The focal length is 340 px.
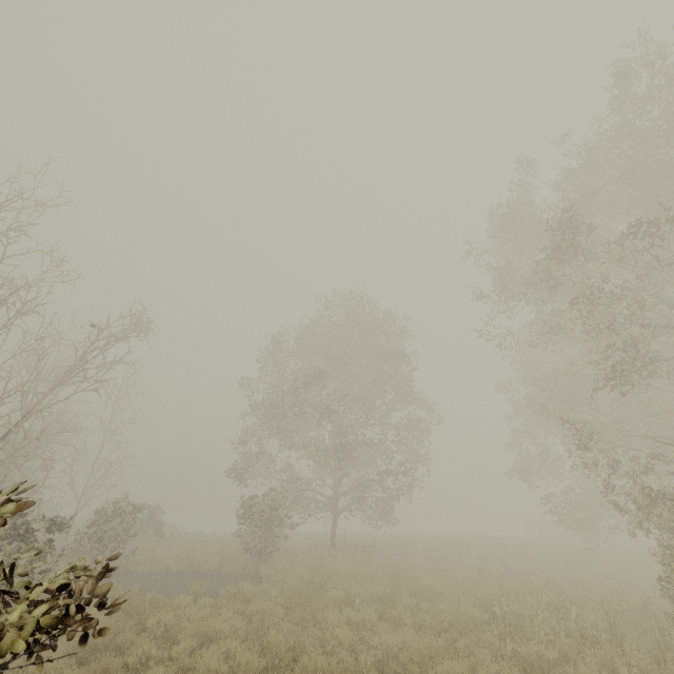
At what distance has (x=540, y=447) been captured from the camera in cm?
1931

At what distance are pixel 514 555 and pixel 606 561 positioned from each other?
203 inches

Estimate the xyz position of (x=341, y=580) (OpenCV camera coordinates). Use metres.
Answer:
(0.16, 7.97, 11.02)

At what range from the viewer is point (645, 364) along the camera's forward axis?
29.0 ft

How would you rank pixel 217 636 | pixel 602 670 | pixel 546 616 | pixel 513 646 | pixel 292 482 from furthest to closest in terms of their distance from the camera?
pixel 292 482 → pixel 546 616 → pixel 217 636 → pixel 513 646 → pixel 602 670

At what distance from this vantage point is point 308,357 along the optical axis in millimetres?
21984

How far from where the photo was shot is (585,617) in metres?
8.48

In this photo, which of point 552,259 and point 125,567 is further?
point 125,567

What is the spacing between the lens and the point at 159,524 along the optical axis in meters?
21.7

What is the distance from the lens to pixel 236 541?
19.8 metres

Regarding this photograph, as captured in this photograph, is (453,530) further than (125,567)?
Yes

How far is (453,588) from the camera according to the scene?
11719 millimetres

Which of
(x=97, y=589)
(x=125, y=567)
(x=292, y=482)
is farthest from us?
(x=292, y=482)

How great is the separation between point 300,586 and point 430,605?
3.83 meters

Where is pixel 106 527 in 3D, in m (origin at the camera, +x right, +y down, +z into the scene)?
(-10.22, 8.44, 14.96)

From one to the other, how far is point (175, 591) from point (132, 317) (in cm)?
1007

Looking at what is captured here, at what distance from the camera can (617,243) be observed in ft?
28.6

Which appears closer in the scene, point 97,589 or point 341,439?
point 97,589

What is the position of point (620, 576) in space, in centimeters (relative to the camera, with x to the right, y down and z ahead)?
(1191, 1005, 1414)

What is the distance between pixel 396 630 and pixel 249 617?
12.4 ft

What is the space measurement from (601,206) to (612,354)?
5122mm
